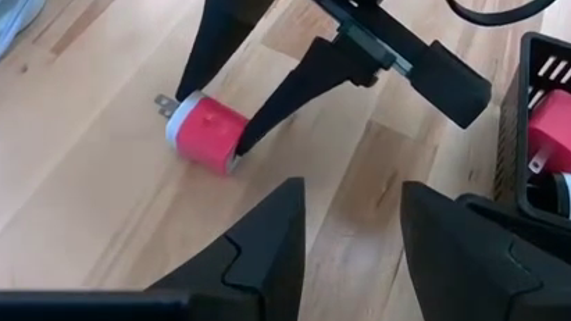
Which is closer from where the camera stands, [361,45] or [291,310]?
[291,310]

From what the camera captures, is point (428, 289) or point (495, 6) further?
point (495, 6)

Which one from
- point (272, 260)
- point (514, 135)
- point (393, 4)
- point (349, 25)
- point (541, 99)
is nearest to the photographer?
point (272, 260)

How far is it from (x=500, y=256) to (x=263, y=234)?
0.124ft

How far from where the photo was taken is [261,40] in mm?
293

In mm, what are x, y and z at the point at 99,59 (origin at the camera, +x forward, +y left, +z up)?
(276, 113, 62)

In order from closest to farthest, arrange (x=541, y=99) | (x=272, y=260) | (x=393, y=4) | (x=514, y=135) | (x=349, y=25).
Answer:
(x=272, y=260), (x=349, y=25), (x=514, y=135), (x=541, y=99), (x=393, y=4)

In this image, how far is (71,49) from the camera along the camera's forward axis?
0.910 ft

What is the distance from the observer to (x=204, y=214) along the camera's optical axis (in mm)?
239

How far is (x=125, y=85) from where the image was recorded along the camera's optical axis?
0.269 metres

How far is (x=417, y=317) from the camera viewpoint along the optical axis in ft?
0.735

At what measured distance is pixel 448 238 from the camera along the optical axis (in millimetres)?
77

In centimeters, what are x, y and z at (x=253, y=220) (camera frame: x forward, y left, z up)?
(8.3, 0.6, -1.1)

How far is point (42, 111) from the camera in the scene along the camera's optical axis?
257 millimetres

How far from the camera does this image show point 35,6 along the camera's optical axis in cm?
27.0

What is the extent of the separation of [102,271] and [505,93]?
0.263 m

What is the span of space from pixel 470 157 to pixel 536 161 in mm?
39

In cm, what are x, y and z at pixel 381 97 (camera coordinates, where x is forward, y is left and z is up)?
(28.1, -6.1, 4.0)

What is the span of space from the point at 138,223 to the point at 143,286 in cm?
3.2

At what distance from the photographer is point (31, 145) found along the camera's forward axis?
248mm

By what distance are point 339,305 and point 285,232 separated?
0.523ft

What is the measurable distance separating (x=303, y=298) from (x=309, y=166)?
0.235ft

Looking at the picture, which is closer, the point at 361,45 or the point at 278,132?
the point at 361,45
